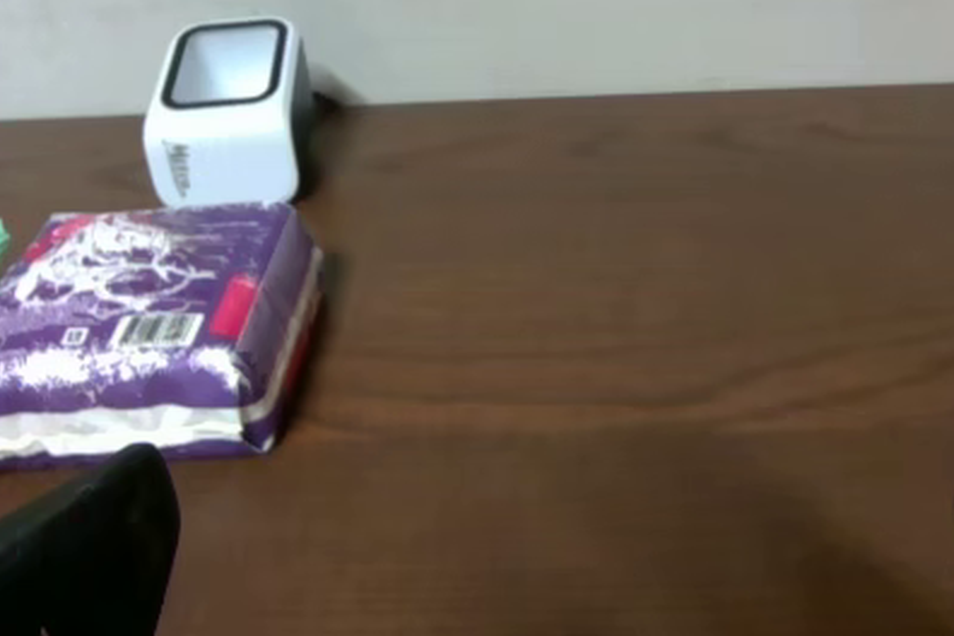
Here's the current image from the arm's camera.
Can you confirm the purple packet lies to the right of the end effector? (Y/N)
N
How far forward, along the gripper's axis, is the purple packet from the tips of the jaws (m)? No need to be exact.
0.18
